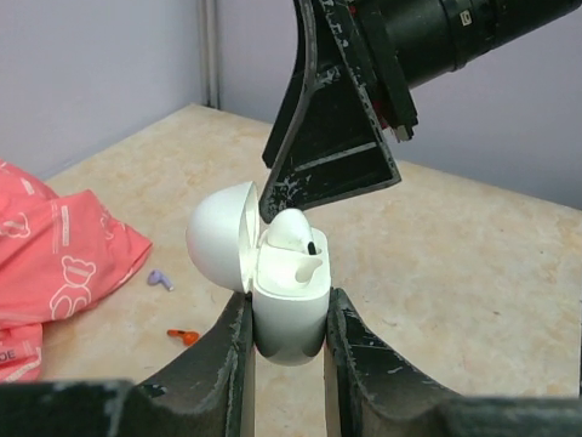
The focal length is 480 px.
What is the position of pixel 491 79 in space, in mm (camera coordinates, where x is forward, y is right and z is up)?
(709, 298, 206)

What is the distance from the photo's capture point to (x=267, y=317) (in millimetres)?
117

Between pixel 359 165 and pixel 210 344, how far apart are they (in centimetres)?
16.6

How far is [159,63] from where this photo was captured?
2.718ft

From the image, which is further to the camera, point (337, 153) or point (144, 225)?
point (144, 225)

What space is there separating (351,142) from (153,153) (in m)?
0.578

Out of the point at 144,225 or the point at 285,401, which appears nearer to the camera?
the point at 285,401

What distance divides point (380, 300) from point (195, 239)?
0.422m

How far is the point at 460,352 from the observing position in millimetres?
460

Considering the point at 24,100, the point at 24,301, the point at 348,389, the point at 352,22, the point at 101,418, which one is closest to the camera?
the point at 101,418

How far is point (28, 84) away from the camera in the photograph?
0.625 metres

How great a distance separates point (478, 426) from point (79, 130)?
2.551ft

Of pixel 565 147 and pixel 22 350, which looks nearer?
pixel 22 350

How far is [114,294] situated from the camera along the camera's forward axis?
1.637 feet

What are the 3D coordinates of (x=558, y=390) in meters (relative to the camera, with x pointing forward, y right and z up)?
(0.430, 0.249, -0.160)

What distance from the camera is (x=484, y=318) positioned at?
499 millimetres

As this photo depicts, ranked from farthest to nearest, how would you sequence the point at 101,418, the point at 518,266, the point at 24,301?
the point at 518,266
the point at 24,301
the point at 101,418

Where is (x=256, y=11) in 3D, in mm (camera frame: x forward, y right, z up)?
(839, -60, 359)

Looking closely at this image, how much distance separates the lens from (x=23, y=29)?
1.957 ft

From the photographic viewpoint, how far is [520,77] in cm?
68.9

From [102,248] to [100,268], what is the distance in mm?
23

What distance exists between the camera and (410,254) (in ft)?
1.907

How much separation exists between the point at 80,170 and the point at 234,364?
690 millimetres
